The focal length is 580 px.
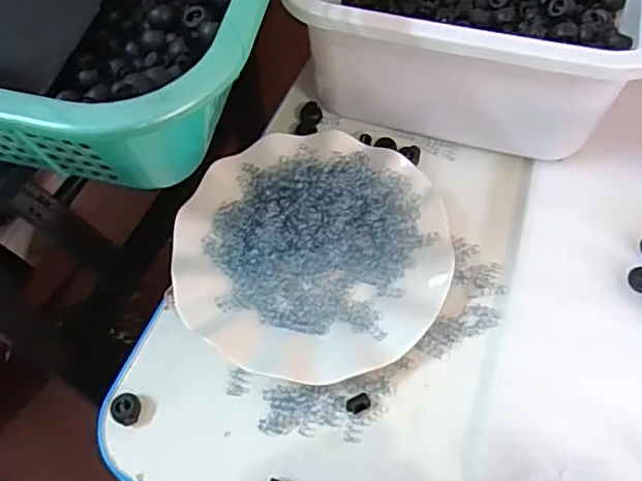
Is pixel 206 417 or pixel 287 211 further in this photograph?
pixel 287 211

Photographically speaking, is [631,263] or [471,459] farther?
[631,263]

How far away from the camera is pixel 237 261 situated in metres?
0.394

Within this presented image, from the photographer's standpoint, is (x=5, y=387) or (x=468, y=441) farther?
(x=5, y=387)

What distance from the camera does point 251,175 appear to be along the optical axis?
42.6cm

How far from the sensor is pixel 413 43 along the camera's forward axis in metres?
0.354

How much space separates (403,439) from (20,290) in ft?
2.827

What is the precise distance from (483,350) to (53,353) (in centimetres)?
87.7

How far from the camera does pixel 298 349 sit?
369 millimetres

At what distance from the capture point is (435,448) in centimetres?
35.3

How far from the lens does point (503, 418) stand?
361 millimetres

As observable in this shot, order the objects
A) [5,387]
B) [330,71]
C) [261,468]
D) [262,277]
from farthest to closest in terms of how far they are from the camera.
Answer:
[5,387] > [330,71] > [262,277] > [261,468]

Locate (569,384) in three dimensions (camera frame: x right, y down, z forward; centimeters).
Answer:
(15.1, 8.7, 36.8)

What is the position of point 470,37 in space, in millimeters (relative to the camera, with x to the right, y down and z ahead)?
(90, -122, 347)

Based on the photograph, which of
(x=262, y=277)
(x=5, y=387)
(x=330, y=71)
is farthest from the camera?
(x=5, y=387)

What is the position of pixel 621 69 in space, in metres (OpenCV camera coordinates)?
(0.171, -0.098, 0.336)

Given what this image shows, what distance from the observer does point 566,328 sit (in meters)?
0.386

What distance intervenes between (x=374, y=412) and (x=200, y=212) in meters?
0.176

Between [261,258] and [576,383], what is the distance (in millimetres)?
211

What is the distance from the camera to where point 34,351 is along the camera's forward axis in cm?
101.5

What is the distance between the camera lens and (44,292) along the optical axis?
1.008m

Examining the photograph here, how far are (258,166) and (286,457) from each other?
201 millimetres

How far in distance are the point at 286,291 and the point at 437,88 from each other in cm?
17.2
